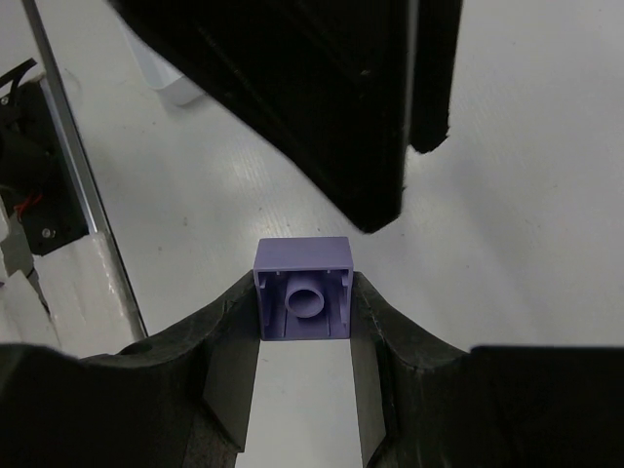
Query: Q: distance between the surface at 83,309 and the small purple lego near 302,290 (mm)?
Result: Roughly 380 millimetres in a straight line.
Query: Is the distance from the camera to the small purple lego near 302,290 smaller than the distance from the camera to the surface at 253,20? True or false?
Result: false
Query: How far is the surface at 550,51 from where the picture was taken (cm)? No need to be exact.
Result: 34 centimetres from the camera.
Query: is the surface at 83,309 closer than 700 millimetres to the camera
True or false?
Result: true
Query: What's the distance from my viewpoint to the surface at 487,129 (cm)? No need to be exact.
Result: Approximately 35 centimetres.
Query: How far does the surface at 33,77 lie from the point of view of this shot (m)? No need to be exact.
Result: The surface at 33,77 sits about 0.45 metres away.
